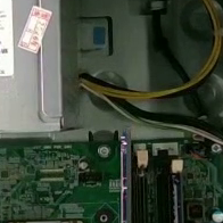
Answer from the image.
1. What's the camera's distance to point (220, 116)?
It's 12 inches away.
2. What's the camera's distance to point (163, 112)?
It's 12 inches away.
3. What's the camera's distance to point (92, 115)?
It's 12 inches away.
